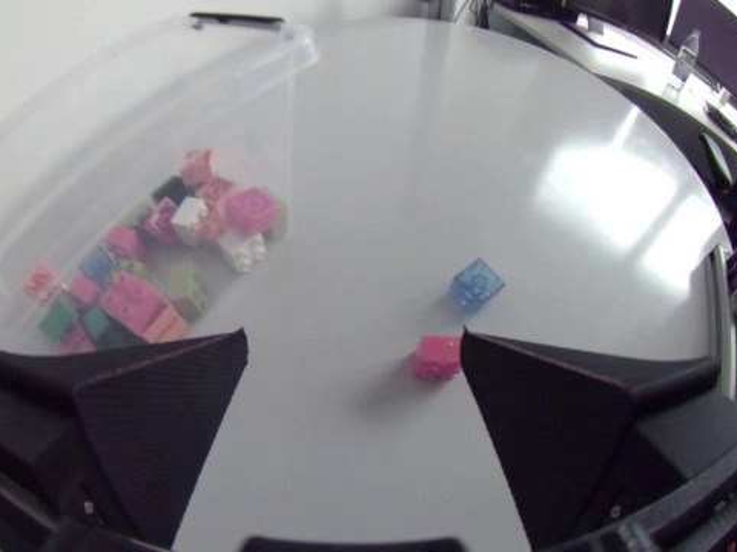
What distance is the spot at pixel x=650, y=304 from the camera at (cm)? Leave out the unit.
28.9

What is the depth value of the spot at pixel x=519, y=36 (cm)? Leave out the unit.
99.8

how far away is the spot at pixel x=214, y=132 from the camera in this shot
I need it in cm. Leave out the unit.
15.3

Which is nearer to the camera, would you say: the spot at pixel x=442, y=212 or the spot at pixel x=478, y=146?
spot at pixel x=442, y=212

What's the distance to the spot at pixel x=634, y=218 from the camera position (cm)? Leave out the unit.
35.7

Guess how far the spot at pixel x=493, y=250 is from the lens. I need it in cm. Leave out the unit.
31.2

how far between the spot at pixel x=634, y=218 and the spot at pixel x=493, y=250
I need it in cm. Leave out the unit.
24.4

